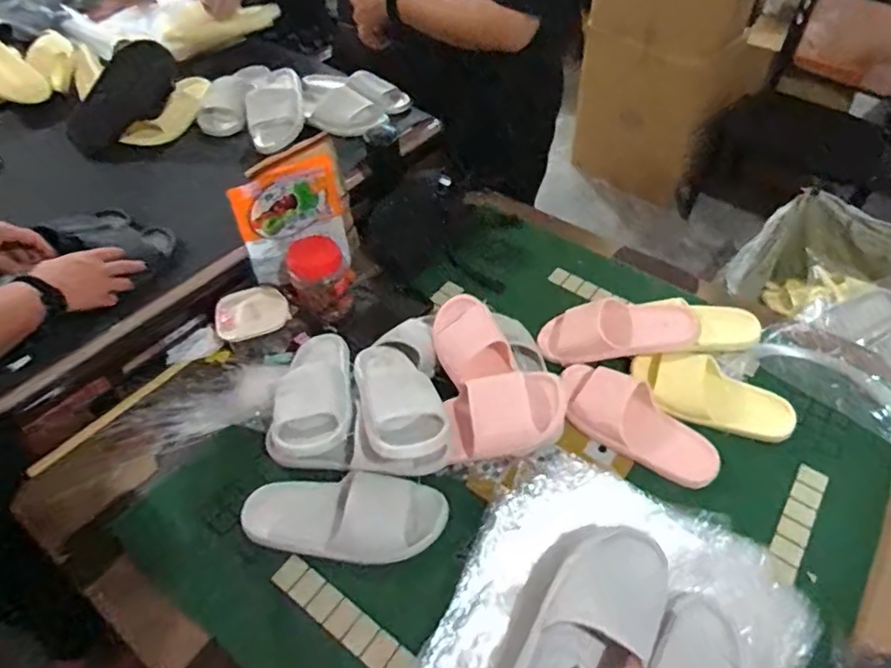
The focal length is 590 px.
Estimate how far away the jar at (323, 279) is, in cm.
100.0
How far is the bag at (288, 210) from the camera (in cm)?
101.6
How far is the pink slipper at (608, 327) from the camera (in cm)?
96.5
